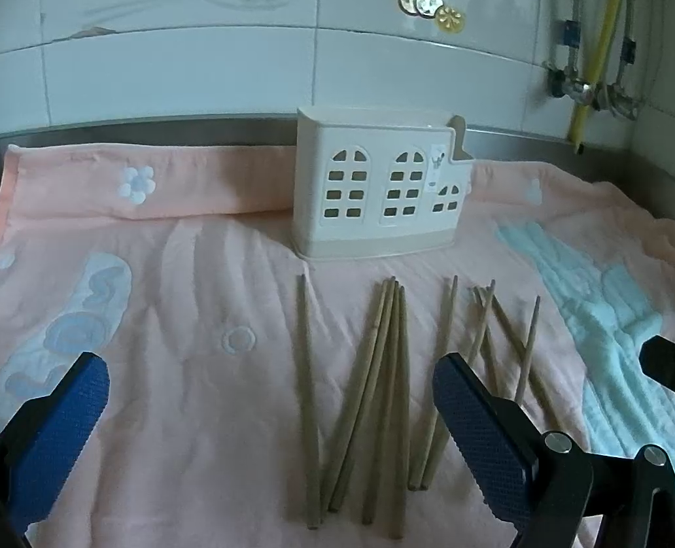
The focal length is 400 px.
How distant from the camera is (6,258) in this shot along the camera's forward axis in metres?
0.331

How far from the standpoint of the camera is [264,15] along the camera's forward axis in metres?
0.381

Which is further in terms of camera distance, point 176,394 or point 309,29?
point 309,29

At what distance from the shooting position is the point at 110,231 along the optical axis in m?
0.404

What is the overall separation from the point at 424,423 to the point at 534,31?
544 millimetres

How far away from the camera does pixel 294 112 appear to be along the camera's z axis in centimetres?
46.1

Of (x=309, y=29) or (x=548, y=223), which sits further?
(x=548, y=223)

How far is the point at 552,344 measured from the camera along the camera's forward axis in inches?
13.36

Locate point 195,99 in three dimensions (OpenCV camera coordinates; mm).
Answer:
(-162, -205, 418)

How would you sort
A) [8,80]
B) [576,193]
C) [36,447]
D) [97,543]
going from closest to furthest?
[36,447], [97,543], [8,80], [576,193]

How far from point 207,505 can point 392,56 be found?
49.5cm

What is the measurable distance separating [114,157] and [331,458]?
385 mm

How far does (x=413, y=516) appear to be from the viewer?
20.4 cm

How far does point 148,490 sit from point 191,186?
0.339 metres

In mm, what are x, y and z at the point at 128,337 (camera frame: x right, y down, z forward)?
(-163, 53, 285)

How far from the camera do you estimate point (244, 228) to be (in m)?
0.439

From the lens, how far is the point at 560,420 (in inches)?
10.45

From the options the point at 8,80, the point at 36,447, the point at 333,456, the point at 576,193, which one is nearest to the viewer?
the point at 36,447

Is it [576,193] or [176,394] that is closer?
[176,394]

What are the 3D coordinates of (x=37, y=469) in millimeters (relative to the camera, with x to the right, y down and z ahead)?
(-58, 42, 58)

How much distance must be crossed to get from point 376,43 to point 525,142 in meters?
0.273

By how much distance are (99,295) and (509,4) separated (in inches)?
24.36

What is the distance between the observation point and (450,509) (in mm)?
209
